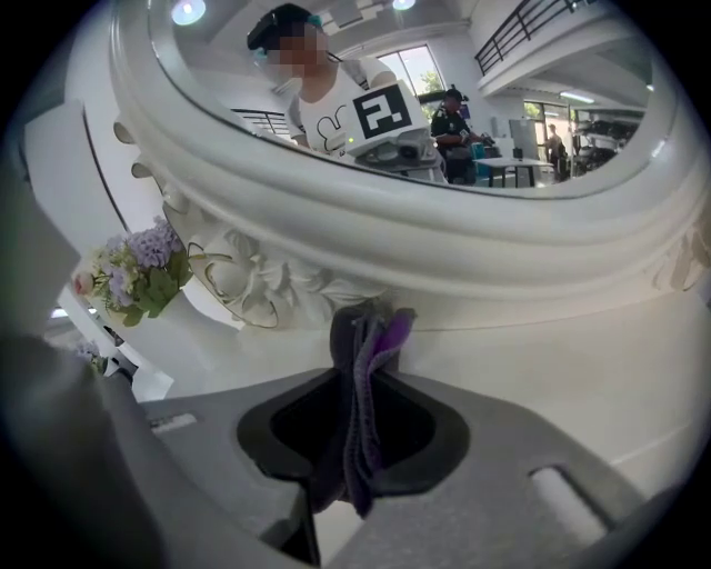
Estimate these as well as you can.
- From where the camera is, is the surface at x=470, y=305 the more distant one compared to the surface at x=458, y=205? (Y/N)
- Y
- The surface at x=377, y=291 closer than the surface at x=294, y=186? (Y/N)
- N
- Estimate depth: the surface at x=433, y=213. Roughly is fine.
- 6 cm
- How far does the dark purple cloth at x=364, y=366 lie from the point of view of this shot? Roughly is fine.
- 10 cm
